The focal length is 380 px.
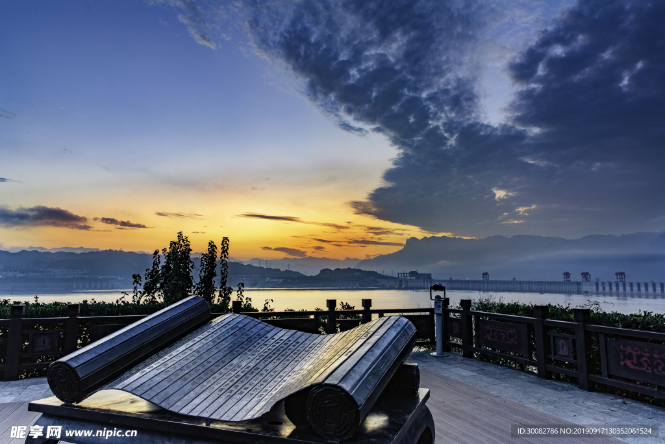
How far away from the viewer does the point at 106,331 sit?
6004 millimetres

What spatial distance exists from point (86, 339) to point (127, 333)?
4.81 meters

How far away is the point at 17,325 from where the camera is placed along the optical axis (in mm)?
5770

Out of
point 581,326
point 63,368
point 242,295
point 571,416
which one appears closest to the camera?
point 63,368

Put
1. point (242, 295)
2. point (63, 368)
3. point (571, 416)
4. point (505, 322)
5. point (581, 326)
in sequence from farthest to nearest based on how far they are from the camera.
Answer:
1. point (242, 295)
2. point (505, 322)
3. point (581, 326)
4. point (571, 416)
5. point (63, 368)

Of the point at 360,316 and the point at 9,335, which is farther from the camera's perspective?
the point at 360,316

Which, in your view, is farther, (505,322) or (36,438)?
(505,322)

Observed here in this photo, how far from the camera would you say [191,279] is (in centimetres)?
907

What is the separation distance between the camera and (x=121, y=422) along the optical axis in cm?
209

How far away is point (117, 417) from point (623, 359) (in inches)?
217

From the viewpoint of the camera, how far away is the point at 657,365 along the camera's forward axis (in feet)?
14.4

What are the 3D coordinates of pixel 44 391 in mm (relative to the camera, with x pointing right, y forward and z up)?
(-3879, 5156, -2283)

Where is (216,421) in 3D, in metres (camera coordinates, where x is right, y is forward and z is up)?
(-0.61, 2.00, -1.04)

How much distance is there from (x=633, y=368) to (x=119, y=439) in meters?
5.46

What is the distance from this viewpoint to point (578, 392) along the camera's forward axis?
5.05m

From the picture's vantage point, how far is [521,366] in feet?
20.8

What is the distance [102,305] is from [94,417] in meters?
5.60

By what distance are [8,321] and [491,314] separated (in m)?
7.75

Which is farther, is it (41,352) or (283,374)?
(41,352)

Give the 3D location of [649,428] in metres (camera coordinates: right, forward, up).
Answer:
(3.17, 3.83, -2.06)

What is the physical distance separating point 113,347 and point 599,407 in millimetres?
5127

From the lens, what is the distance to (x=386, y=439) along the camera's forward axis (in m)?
1.81

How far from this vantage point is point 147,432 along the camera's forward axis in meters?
2.05
